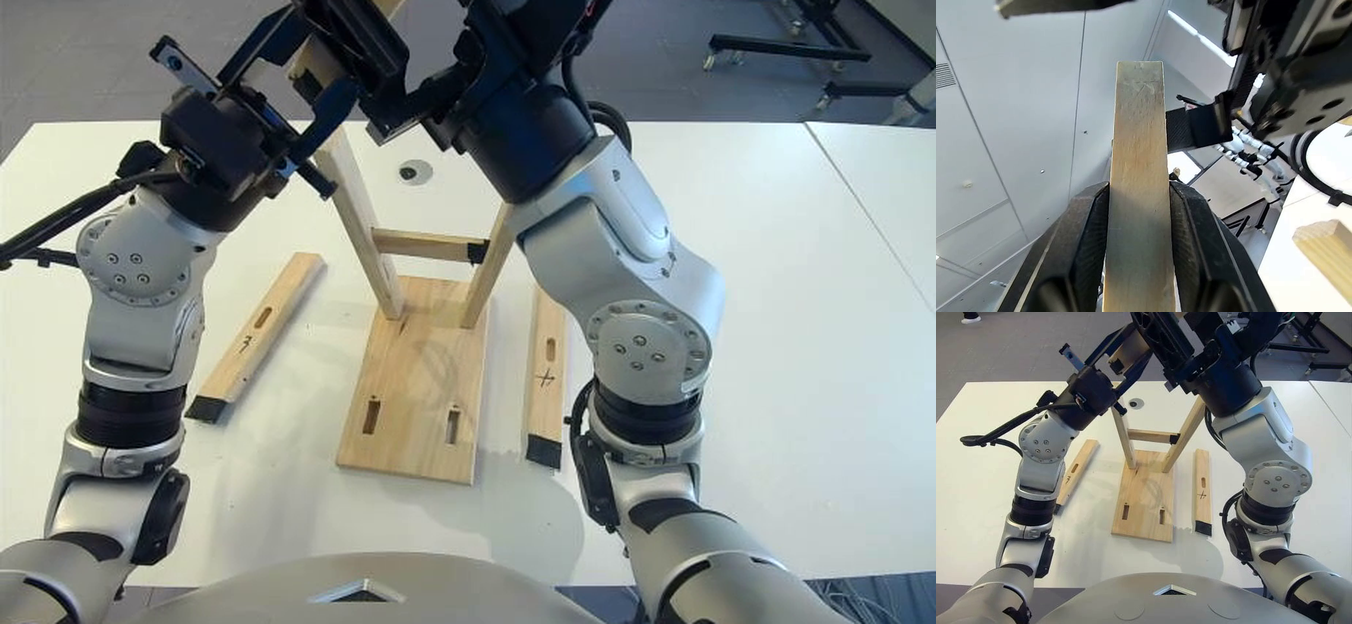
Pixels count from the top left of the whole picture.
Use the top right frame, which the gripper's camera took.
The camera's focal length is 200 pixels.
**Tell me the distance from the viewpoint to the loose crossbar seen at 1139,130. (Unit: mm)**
approximately 104 mm

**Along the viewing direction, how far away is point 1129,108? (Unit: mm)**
approximately 110 mm

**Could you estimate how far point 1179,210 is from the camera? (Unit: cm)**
approximately 7.6 cm

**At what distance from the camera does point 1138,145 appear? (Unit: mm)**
approximately 100 mm

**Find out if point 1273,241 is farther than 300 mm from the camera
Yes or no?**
yes

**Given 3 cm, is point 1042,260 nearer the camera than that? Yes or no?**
no

